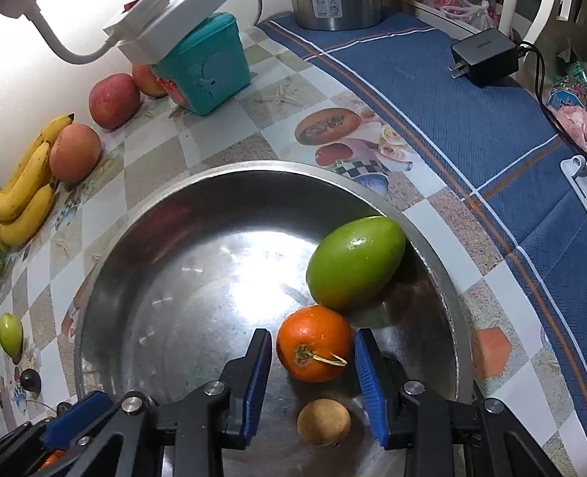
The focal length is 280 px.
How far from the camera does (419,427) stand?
54 millimetres

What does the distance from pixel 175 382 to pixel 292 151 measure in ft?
0.592

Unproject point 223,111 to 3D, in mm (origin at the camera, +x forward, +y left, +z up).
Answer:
(243, 69, 124)

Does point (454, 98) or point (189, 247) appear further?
point (454, 98)

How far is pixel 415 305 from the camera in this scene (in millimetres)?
123

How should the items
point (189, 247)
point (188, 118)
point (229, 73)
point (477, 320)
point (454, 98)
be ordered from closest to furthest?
point (477, 320)
point (189, 247)
point (454, 98)
point (229, 73)
point (188, 118)

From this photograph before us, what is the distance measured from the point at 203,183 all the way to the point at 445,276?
0.146m

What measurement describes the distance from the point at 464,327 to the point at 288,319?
0.082 m

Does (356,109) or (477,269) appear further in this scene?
(356,109)

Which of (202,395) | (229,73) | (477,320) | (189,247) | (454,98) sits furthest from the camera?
(229,73)

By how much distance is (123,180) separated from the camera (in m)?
0.235

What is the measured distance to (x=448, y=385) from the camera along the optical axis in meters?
0.096

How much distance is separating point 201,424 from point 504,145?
26.4 centimetres

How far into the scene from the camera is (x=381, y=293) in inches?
5.47

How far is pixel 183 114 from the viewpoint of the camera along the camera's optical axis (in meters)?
0.259

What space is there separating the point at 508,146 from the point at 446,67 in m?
0.123

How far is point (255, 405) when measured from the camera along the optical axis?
0.248ft

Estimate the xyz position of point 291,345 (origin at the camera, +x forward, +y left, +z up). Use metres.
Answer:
(0.115, 0.001, -0.047)

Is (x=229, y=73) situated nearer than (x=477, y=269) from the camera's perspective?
No

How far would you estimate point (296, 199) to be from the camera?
15.8 cm

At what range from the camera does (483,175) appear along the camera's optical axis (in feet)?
0.535

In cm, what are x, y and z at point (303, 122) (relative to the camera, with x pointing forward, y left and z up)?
(21.2, -0.7, 9.5)

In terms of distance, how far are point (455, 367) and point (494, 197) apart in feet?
0.416
